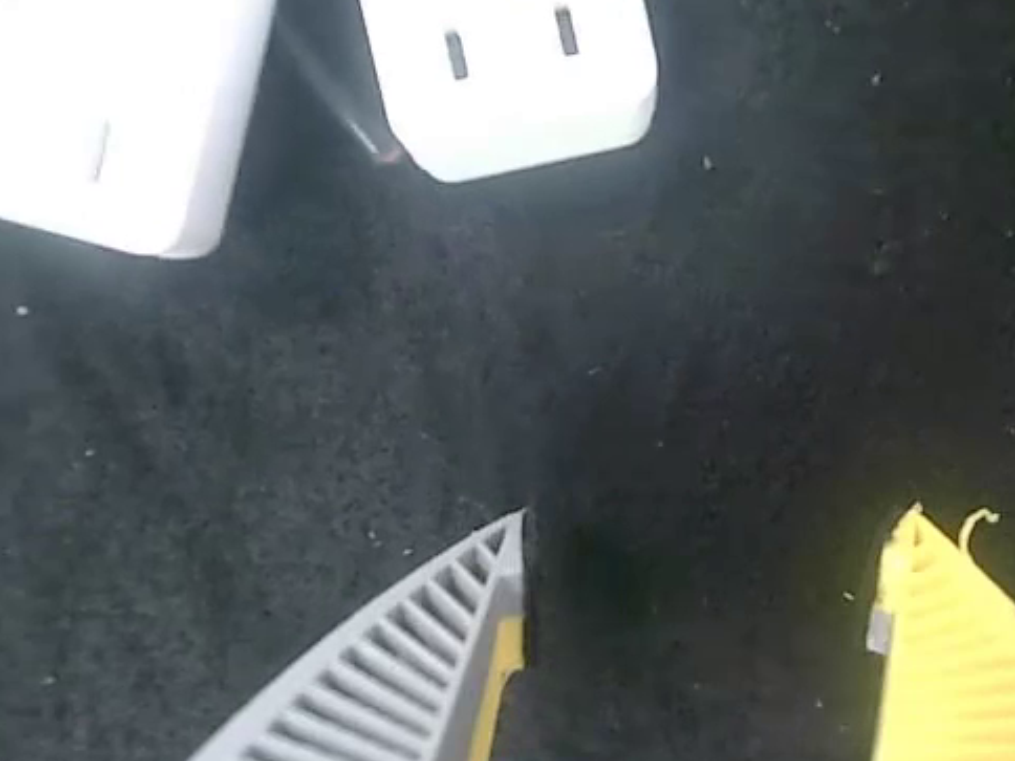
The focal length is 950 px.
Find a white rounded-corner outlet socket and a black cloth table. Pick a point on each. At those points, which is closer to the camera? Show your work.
White rounded-corner outlet socket: pixel (512, 34), depth ≈ 10.4 cm
Black cloth table: pixel (867, 233), depth ≈ 12.9 cm
Compare the depths: 10.4 < 12.9
Closer: white rounded-corner outlet socket
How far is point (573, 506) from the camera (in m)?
0.132
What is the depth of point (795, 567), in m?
0.133
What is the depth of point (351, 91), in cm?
12.6
